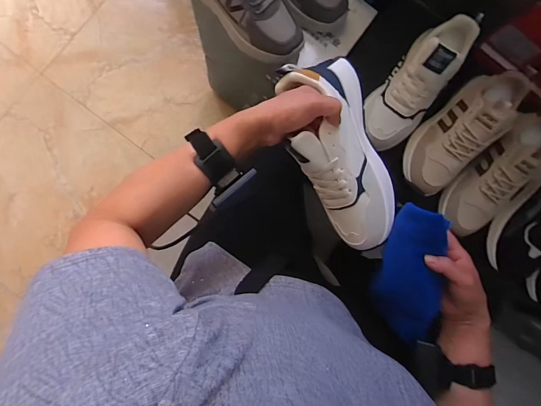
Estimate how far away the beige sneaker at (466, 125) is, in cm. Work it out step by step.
Edge pixels: (406, 179), (522, 74)
Actual span across the view: about 27.8 cm
Span in the image = sqrt((522 - 406)^2 + (179 - 74)^2) = 156 px
Focal length: about 320 px
Distance = focal length * actual span / span in the image = 320 * 27.8 / 156 = 57.0 cm
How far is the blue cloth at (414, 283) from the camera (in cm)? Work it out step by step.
Edge pixels: (438, 213), (398, 336)
Actual span across the view: about 17.7 cm
Span in the image = sqrt((438 - 398)^2 + (336 - 213)^2) = 129 px
Distance = focal length * actual span / span in the image = 320 * 17.7 / 129 = 43.9 cm
